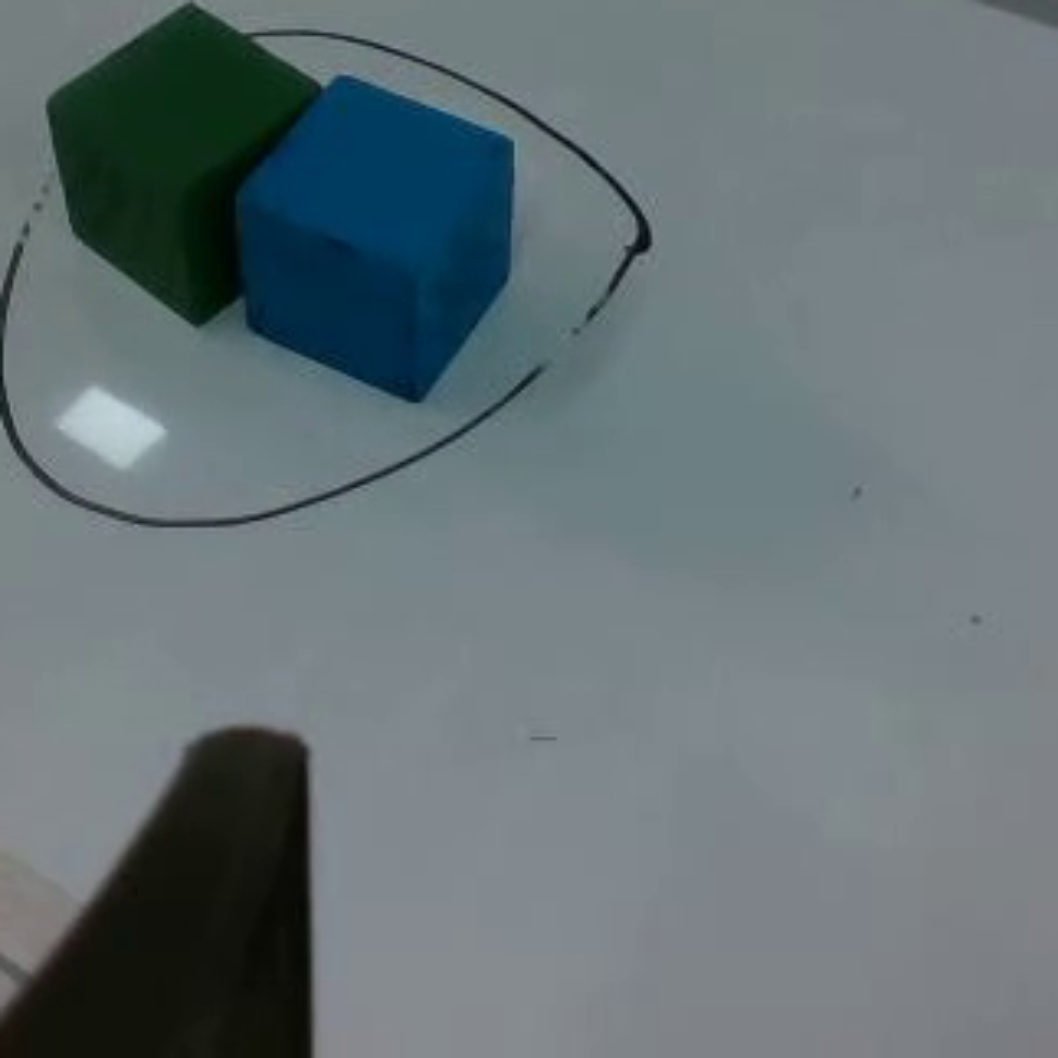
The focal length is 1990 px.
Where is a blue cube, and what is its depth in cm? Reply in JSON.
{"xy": [381, 207], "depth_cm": 46.0}
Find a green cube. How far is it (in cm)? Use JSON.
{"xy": [171, 122], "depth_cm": 48.1}
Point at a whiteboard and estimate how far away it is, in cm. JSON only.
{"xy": [892, 663], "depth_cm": 44.1}
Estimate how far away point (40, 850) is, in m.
0.41
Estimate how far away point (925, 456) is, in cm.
47.9
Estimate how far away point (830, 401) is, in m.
0.49
